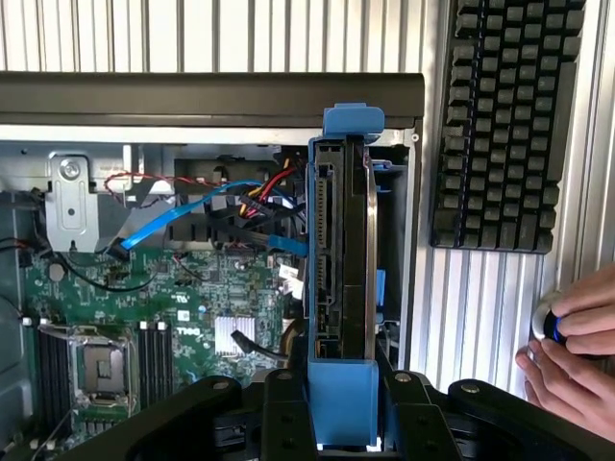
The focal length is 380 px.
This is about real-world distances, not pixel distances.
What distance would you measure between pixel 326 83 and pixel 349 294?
17.2 centimetres

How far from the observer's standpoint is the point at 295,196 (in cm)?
32.1

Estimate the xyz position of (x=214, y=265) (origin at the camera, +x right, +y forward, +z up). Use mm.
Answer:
(-102, 417, -34)

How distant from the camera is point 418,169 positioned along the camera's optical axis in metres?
0.247

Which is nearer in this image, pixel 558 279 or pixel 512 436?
pixel 512 436

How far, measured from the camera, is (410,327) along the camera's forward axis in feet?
0.849

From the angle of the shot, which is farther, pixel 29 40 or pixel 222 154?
pixel 29 40

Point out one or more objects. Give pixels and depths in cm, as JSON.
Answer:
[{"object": "keyboard", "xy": [504, 125], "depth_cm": 37.1}, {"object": "motherboard", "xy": [163, 317], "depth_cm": 42.8}, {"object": "disk", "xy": [341, 250], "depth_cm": 11.7}]

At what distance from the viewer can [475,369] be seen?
0.437m

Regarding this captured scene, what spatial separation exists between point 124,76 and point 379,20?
274 mm

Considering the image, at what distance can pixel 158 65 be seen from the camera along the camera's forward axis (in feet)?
1.375

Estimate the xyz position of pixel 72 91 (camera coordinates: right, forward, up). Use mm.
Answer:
(-159, 253, 97)

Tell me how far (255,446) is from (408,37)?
416 millimetres

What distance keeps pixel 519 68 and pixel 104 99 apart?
14.52 inches

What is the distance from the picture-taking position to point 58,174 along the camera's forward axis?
0.332 m

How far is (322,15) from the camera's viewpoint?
0.401 metres

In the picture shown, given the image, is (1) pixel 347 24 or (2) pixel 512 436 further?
(1) pixel 347 24

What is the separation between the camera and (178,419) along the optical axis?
8.7cm
